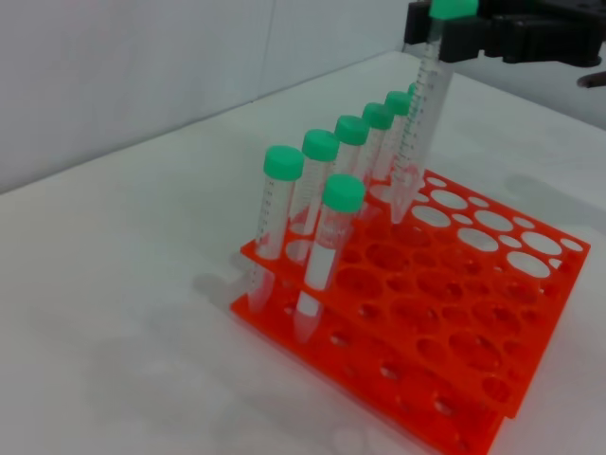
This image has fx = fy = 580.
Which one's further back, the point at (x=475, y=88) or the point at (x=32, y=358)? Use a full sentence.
Comparing the point at (x=475, y=88) with the point at (x=32, y=358), the object at greater depth is the point at (x=475, y=88).
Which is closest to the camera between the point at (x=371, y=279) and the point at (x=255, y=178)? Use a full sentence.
Of the point at (x=371, y=279) and the point at (x=255, y=178), the camera is closer to the point at (x=371, y=279).
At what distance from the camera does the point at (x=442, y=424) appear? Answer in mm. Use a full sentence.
In camera coordinates, the point at (x=442, y=424) has a depth of 318 mm.
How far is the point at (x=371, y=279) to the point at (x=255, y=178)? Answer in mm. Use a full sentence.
A string stretched from the point at (x=371, y=279) to the point at (x=255, y=178) would measure 201 mm.
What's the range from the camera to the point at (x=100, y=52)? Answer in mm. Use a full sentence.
In camera coordinates, the point at (x=100, y=52) has a depth of 440 mm.
